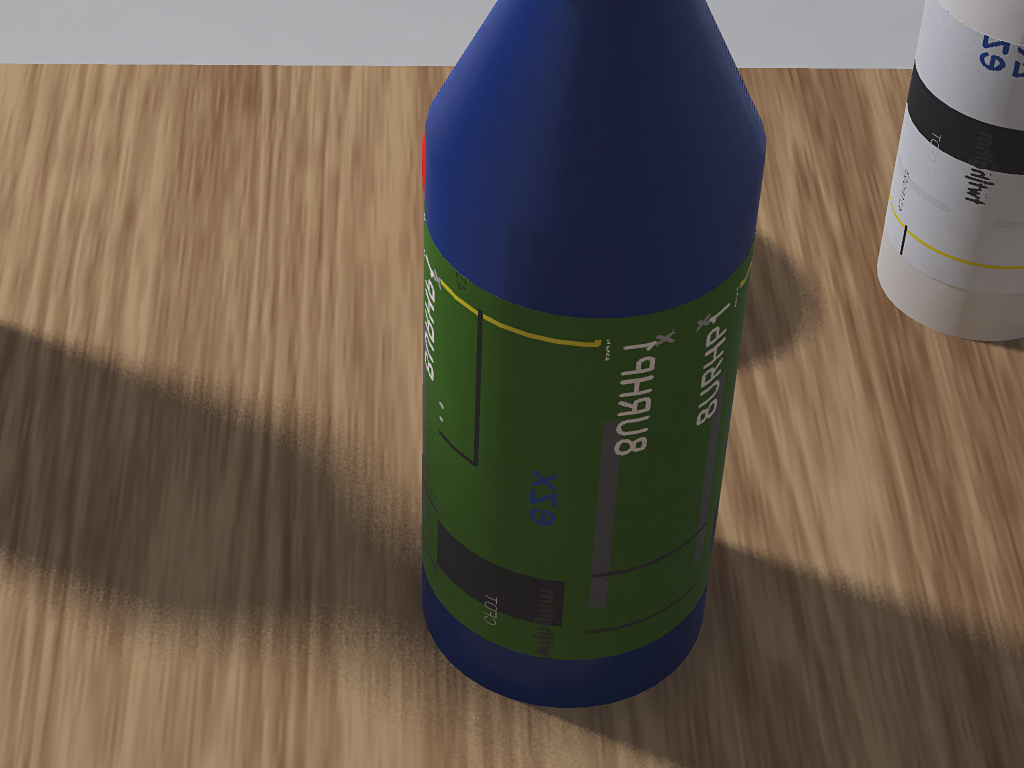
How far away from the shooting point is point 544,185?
1.206ft

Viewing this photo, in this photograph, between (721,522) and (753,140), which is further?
(721,522)

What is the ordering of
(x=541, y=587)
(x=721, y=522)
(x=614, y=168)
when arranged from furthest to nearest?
(x=721, y=522)
(x=541, y=587)
(x=614, y=168)

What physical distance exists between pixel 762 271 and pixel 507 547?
0.158 metres

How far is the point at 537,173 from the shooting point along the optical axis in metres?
0.368

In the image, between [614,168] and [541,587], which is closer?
[614,168]

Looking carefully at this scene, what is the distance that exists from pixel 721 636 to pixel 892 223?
0.416 ft

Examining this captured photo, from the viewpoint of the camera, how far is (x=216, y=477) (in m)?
0.496

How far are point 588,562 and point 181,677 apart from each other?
0.300 ft

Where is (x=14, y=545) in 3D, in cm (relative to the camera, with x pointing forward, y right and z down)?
(47.9, -10.7, 3.5)

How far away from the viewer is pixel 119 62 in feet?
6.354

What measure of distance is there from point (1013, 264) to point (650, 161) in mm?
183

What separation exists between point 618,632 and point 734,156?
0.353 ft

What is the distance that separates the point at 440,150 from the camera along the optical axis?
1.251 ft

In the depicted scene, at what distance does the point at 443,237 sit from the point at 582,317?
0.029m

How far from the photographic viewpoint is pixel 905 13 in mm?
2034

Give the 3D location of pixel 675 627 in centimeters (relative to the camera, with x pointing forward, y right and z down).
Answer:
(44.8, 3.3, 4.9)

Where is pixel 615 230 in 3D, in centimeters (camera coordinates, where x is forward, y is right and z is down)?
(36.8, 1.7, -2.5)

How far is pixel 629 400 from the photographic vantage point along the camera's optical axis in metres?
0.395

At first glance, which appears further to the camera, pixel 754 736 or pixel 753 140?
pixel 754 736

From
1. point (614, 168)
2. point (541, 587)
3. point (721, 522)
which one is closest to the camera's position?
point (614, 168)

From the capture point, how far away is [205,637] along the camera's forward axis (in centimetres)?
46.1

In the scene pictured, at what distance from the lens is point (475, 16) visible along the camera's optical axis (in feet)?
6.587
